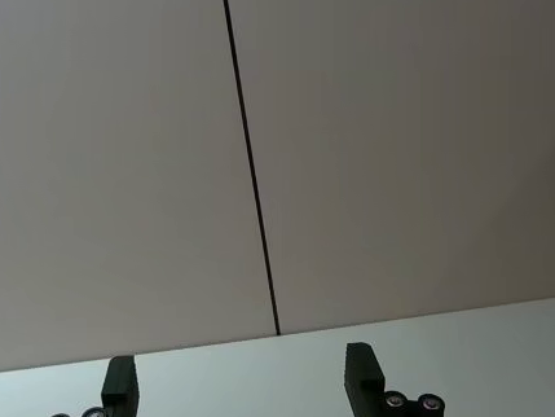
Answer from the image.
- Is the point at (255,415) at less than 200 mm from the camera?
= No
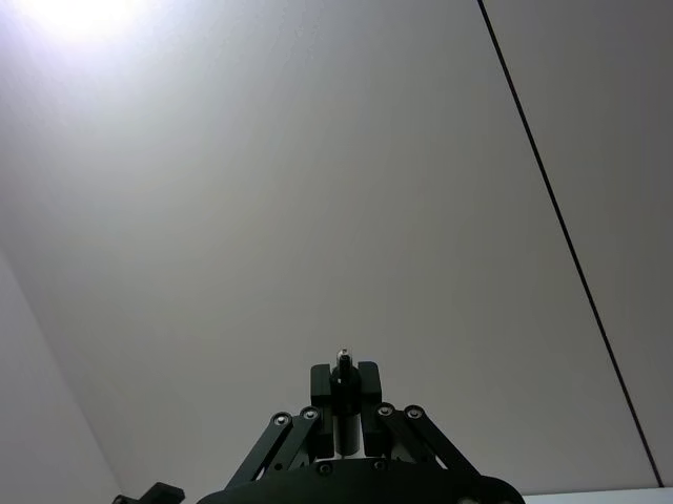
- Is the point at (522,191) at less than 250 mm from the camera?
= No
